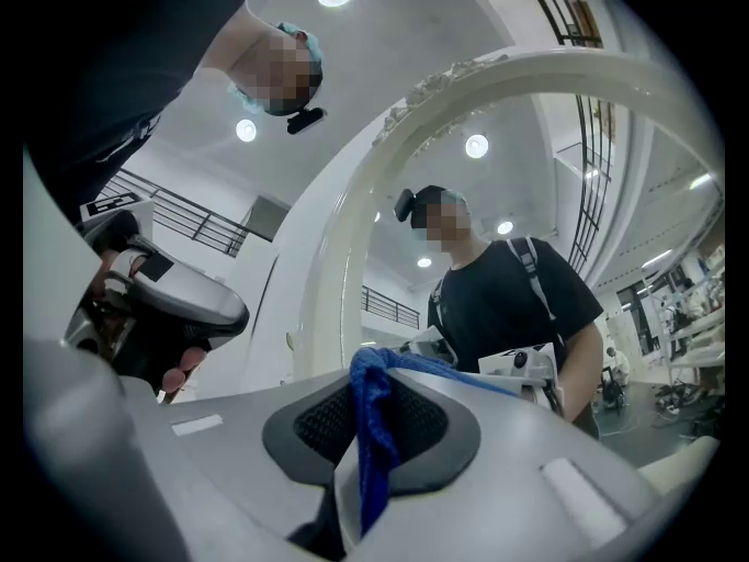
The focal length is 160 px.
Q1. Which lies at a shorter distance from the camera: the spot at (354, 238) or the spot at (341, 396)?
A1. The spot at (341, 396), by the look of it.

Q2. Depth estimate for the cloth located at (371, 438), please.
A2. About 77 millimetres.

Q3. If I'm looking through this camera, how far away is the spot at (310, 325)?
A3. Around 177 millimetres.

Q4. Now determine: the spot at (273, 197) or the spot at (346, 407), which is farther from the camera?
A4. I think the spot at (273, 197).

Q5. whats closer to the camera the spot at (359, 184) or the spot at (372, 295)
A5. It looks like the spot at (359, 184) is nearer.

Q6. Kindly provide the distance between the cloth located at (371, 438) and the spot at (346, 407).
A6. My estimate is 24 millimetres.

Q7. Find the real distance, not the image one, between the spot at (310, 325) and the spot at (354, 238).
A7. Around 136 millimetres.

